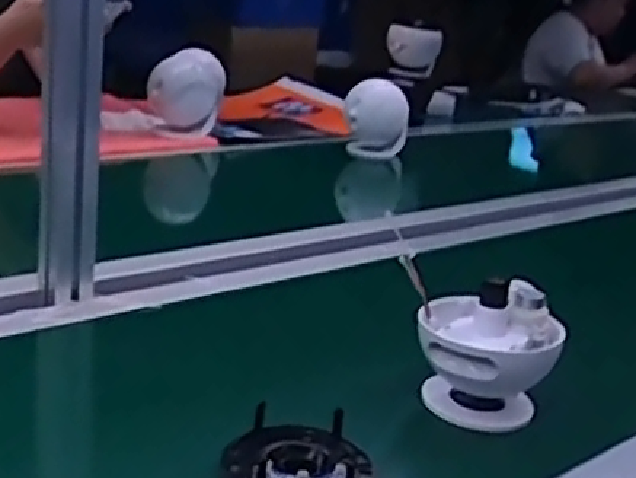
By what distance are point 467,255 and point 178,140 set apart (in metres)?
0.53

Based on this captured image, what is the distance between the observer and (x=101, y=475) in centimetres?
95.1

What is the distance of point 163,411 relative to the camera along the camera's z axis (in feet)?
3.01

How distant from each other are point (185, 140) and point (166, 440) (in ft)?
2.30

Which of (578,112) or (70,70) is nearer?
(70,70)

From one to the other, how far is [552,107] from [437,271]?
41.22 inches

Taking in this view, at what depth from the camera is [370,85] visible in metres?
1.58

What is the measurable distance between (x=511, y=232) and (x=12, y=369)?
0.72 meters

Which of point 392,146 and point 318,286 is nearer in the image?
point 318,286

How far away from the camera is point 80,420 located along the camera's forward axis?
930mm

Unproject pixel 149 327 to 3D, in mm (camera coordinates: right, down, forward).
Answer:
(-166, 86, 882)

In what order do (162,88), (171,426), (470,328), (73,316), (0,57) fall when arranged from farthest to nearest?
(162,88) → (0,57) → (171,426) → (73,316) → (470,328)

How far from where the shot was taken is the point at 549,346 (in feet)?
2.35

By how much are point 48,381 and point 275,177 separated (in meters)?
0.75

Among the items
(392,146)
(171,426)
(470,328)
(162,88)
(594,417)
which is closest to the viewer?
(470,328)

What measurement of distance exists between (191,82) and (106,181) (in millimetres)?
251

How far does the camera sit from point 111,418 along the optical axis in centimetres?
92.8

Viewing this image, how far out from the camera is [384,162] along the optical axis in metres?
1.68

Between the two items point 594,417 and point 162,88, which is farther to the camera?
point 162,88

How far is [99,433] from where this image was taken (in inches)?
36.80

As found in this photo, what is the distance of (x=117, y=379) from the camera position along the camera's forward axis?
35.91 inches

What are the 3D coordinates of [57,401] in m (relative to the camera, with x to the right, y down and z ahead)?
(-0.268, 0.167, 0.924)

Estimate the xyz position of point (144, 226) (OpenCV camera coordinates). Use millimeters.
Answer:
(-315, -23, 1635)
